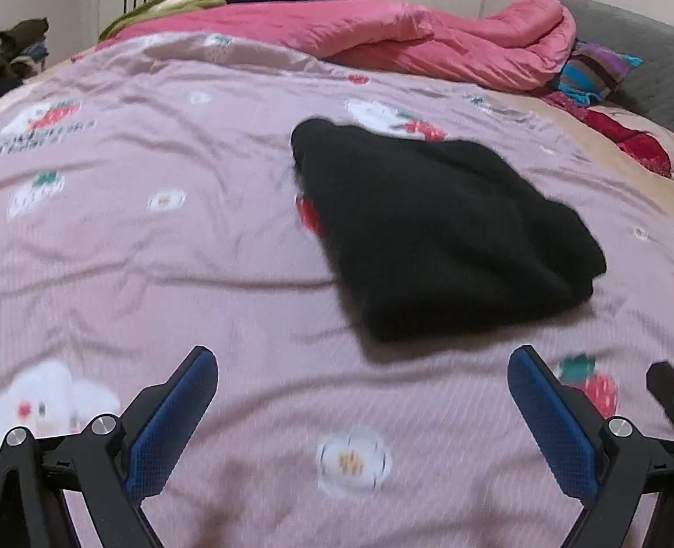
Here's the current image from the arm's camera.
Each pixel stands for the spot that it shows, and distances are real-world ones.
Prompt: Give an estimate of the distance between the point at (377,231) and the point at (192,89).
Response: 44.3 cm.

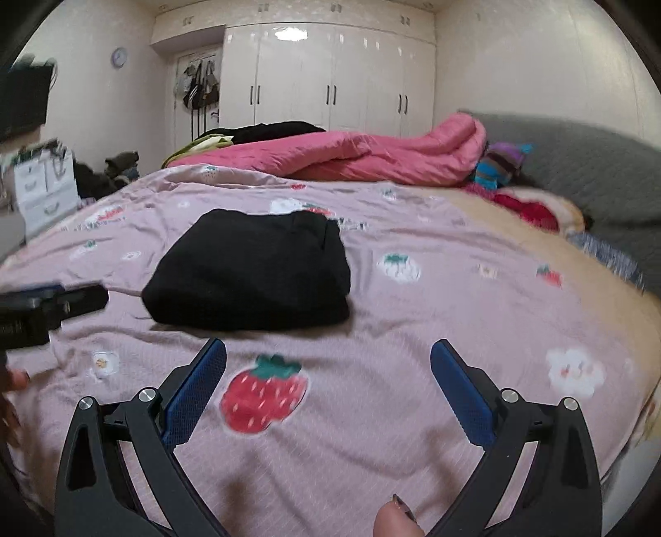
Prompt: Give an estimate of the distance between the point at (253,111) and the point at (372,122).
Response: 127.2 cm.

